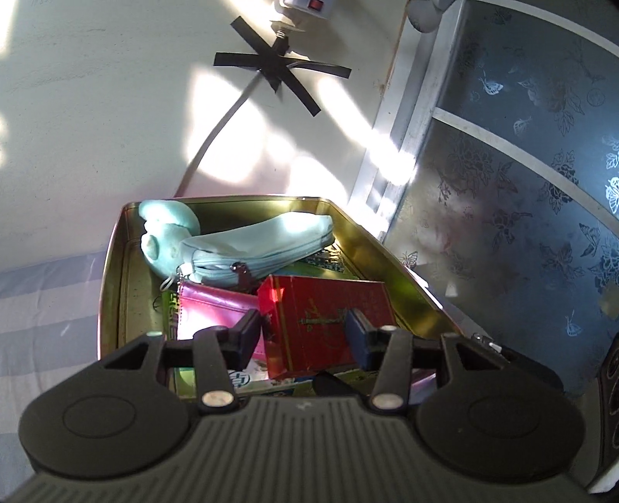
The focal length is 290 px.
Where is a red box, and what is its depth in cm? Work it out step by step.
Location: (304, 311)
Opposite edges: (321, 278), (334, 367)
Span in pixels = sqrt((334 - 321)**2 + (367 - 278)**2) = 90 px
True span ~ 4.9 cm
Depth = focal length * true span / span in pixels = 290 * 4.9 / 90 = 15.8 cm
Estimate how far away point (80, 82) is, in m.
0.205
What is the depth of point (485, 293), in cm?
46.0
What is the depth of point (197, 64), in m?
0.281
